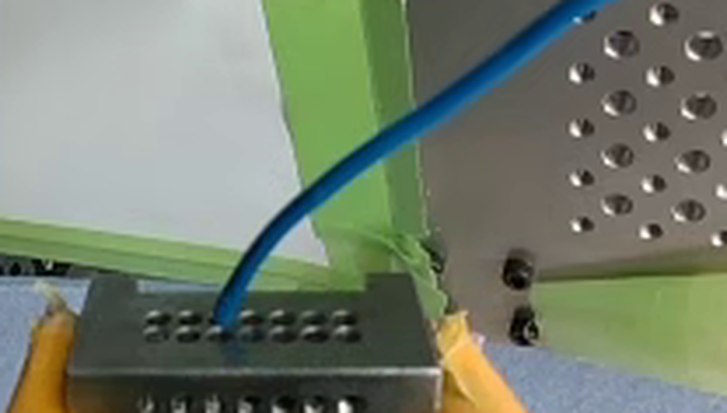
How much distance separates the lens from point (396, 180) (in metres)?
0.35

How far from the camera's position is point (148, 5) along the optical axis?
33.1 cm

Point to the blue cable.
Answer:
[567, 8]

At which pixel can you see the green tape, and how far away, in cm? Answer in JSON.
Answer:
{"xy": [326, 22], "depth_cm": 31.6}

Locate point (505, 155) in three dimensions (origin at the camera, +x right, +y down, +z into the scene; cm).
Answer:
(4.3, -1.6, 33.5)

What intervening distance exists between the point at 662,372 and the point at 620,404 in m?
0.07

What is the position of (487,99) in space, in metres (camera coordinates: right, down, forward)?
(0.037, -0.032, 0.321)

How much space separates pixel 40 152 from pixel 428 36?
176 millimetres

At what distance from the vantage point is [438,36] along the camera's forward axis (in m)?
0.31

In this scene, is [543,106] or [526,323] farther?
[526,323]

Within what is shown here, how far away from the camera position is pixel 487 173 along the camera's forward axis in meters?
0.34

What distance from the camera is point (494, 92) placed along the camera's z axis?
0.32 m

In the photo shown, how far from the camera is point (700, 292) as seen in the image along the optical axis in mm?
347

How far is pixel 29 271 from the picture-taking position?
471 millimetres

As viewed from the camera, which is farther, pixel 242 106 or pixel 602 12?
pixel 242 106

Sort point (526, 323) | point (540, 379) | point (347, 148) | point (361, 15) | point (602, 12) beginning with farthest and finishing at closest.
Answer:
point (540, 379) > point (526, 323) > point (347, 148) > point (361, 15) > point (602, 12)

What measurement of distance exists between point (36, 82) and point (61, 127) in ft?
0.07

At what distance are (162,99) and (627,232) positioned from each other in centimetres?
15.9

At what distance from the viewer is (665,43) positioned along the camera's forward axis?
0.955 ft
